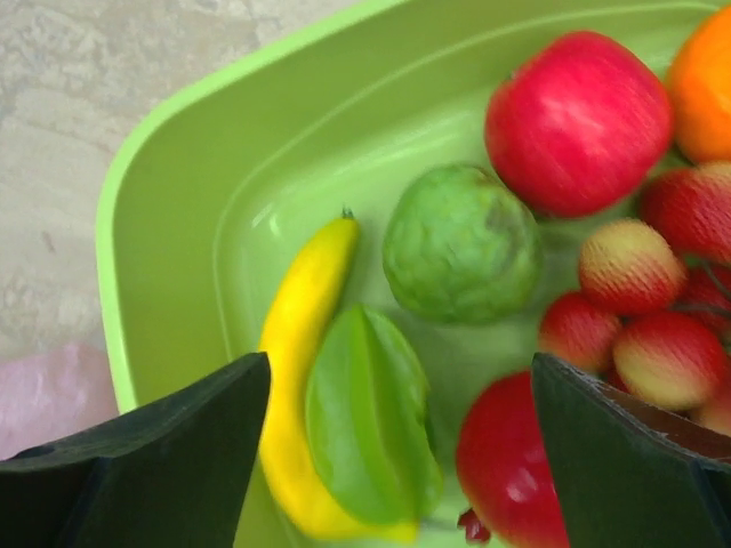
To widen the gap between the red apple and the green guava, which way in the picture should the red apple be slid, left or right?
right
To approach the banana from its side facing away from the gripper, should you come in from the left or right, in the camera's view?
left
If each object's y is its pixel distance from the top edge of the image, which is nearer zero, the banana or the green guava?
the green guava
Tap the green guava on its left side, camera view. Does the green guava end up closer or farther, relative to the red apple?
closer
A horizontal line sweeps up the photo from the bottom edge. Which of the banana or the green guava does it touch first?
the banana
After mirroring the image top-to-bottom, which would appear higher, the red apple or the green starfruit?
the green starfruit
